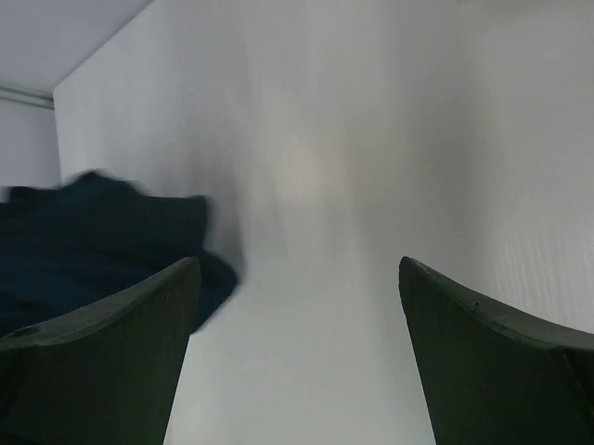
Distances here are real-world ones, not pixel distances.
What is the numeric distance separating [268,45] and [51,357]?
1.448 feet

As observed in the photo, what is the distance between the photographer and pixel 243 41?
0.463 meters

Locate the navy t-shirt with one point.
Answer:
(83, 241)

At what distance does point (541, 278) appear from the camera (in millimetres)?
284

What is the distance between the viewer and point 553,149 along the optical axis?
0.277m

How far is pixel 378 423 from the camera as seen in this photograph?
1.198 feet

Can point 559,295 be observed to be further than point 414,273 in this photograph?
Yes

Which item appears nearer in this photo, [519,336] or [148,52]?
[519,336]

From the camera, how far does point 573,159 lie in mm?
271

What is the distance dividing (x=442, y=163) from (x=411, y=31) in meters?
0.127

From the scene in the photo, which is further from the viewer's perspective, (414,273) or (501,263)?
(501,263)

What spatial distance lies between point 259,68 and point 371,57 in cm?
15.0

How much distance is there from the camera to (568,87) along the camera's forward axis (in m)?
0.272

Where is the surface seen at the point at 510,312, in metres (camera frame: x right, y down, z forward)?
(0.052, 0.023, 0.088)

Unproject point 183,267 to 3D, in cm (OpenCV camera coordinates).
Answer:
(-4.2, 1.8, 13.1)

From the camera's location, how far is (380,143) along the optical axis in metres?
0.358

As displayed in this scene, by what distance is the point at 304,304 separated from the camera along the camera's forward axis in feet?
1.352

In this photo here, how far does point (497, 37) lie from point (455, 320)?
11.63 inches
